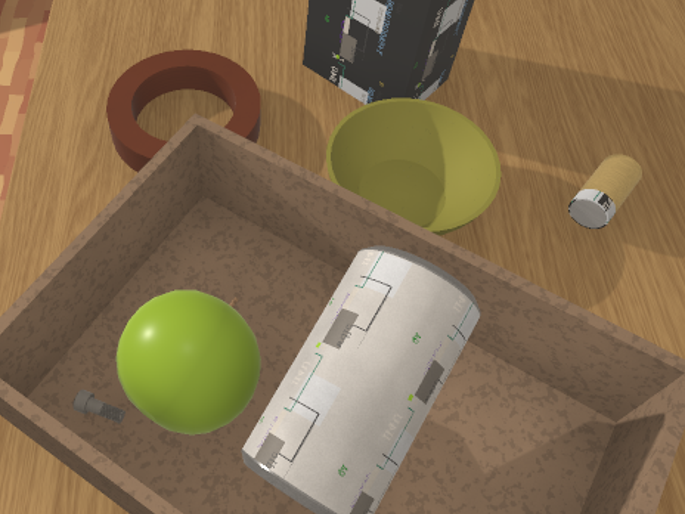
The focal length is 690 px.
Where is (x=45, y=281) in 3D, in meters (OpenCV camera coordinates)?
(-0.155, 0.013, 0.342)

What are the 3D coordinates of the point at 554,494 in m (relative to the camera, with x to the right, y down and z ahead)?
(0.110, 0.126, 0.396)

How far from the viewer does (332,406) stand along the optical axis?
306 mm

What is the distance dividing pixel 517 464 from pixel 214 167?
0.247 m

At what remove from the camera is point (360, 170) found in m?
0.494

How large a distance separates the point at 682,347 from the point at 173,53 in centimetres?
39.4

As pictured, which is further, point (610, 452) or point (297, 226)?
point (297, 226)

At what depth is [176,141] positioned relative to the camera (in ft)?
1.317

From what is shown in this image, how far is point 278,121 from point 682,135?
296mm

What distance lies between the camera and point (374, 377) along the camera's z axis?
12.20 inches

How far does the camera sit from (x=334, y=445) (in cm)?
30.1

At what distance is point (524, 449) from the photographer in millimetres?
406

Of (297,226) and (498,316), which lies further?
(297,226)

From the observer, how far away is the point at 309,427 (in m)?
0.304

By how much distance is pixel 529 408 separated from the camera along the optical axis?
1.377 feet

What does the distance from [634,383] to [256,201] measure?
9.16 inches

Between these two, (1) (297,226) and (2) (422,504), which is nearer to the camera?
(2) (422,504)

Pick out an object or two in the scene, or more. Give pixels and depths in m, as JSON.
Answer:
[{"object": "bowl", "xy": [415, 161], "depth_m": 0.506}, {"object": "can", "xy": [362, 386], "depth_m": 0.308}, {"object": "bolt", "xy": [96, 406], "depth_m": 0.373}]
